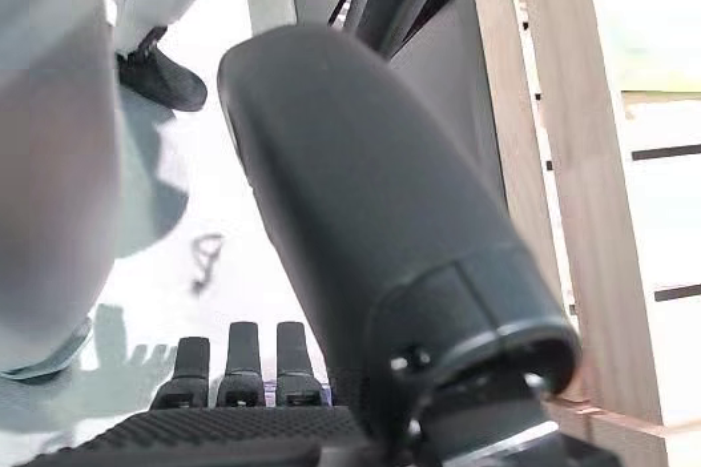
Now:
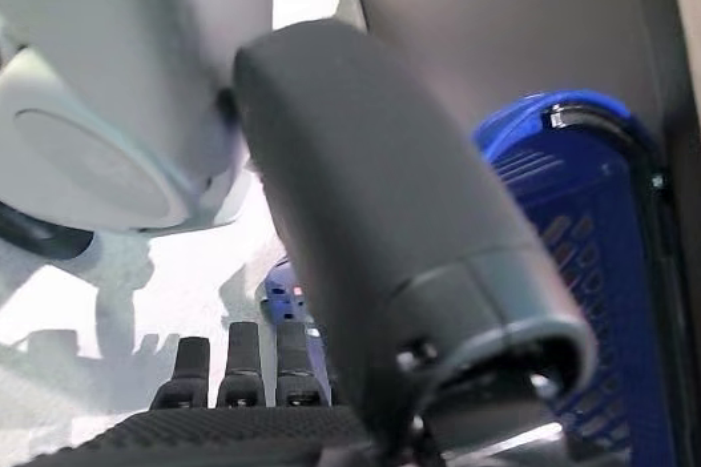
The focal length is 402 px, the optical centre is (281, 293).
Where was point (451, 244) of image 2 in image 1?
on the gripper
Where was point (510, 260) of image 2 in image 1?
on the gripper
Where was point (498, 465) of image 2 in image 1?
on the gripper
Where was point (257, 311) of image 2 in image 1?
hidden
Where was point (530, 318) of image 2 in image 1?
on the gripper
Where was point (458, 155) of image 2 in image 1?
on the gripper
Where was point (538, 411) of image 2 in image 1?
on the gripper
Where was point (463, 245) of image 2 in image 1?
on the gripper
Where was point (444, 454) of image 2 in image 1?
on the gripper
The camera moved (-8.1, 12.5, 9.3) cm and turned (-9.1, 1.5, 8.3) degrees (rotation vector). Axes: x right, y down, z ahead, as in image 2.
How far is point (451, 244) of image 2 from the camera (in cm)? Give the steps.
In image 1: it moves with the camera, so can't triangulate
Depth by eye: about 5.5 cm
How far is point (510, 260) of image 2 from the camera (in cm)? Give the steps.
In image 1: it moves with the camera, so can't triangulate
Depth by eye: about 5.4 cm
